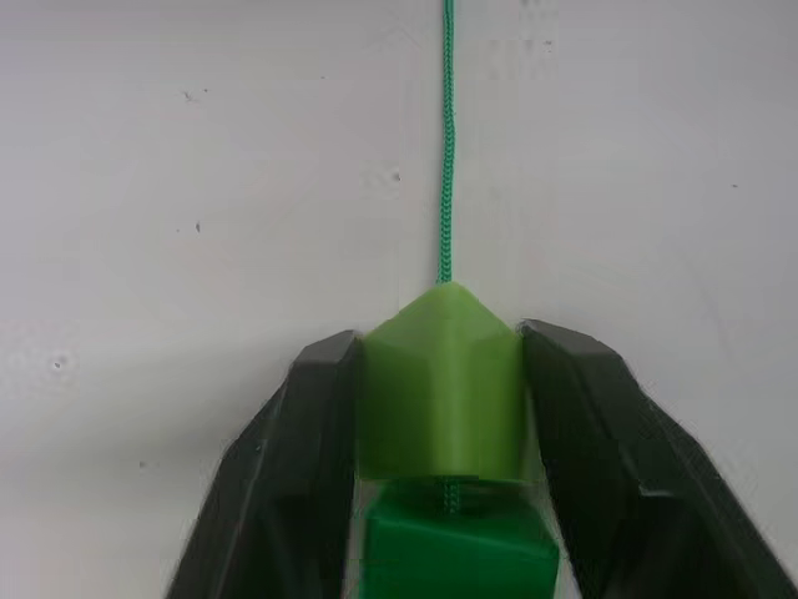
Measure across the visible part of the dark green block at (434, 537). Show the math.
Real size ≈ 2.9 cm
Edge pixels: (365, 537), (550, 537)
Size in pixels = 550 - 365 = 185 px
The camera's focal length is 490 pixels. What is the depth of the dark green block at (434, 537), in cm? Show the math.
Distance = focal length * real size / size in pixels = 490 * 2.9 / 185 = 7.7 cm
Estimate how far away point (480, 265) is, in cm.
10.4
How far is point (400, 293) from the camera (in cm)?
10.5
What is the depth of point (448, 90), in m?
0.114
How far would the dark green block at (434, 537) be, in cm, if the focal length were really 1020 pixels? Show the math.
Distance = focal length * real size / size in pixels = 1020 * 2.9 / 185 = 16.0 cm
